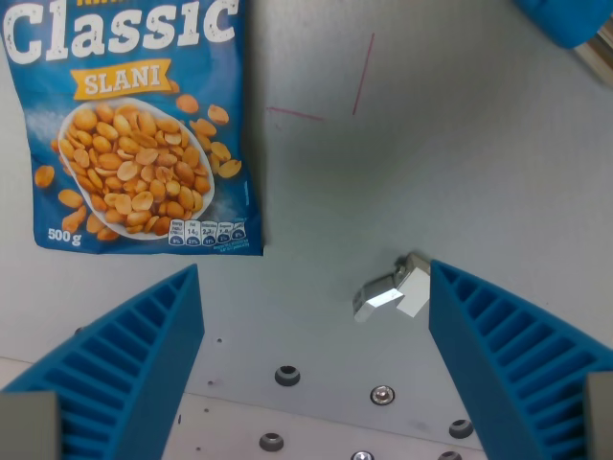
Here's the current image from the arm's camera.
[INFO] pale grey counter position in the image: x=431, y=163
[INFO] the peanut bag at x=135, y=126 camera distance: 26.9 centimetres
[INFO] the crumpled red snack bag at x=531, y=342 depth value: crumpled red snack bag not visible
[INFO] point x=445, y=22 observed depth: 26.8 centimetres
